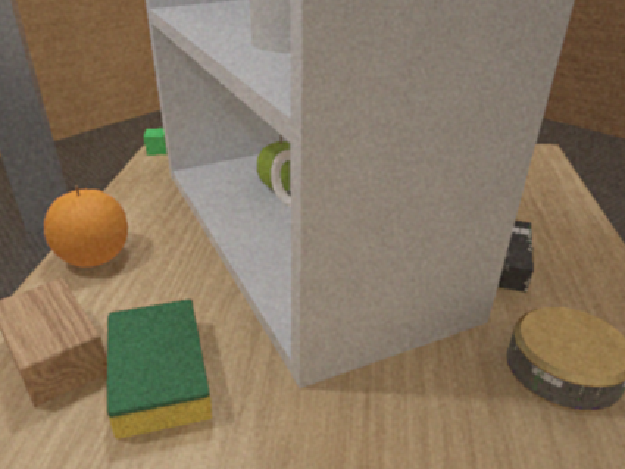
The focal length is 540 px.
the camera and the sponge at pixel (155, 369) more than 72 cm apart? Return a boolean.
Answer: false
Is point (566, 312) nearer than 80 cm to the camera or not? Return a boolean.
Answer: true
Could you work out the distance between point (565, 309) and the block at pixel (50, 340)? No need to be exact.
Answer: ~41 cm
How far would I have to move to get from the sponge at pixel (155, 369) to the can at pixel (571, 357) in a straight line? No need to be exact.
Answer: ~31 cm
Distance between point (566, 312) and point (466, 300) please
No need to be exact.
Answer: ~8 cm
